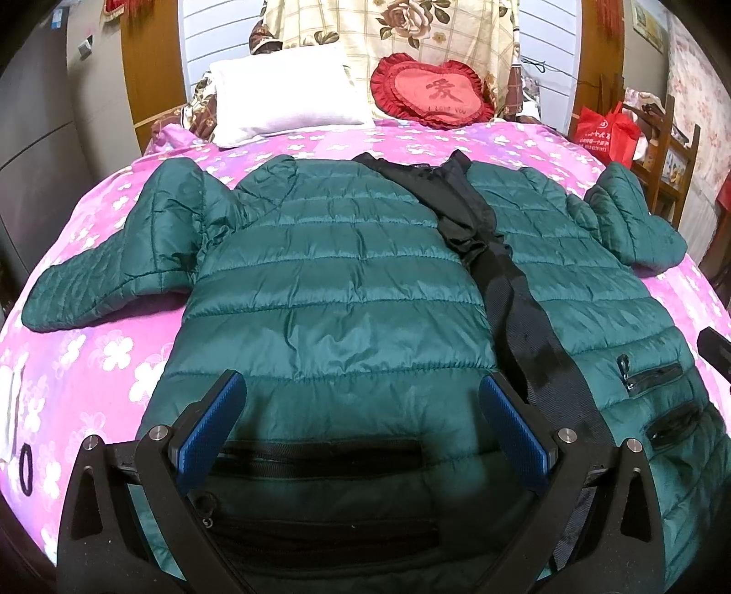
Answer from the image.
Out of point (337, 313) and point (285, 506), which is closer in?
Point (285, 506).
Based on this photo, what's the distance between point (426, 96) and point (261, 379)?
98.4 centimeters.
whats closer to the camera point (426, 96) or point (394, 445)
Point (394, 445).
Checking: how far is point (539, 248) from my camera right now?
21.2 centimeters.
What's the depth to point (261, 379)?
12.9 centimeters.
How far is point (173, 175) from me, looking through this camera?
20.9 centimeters.
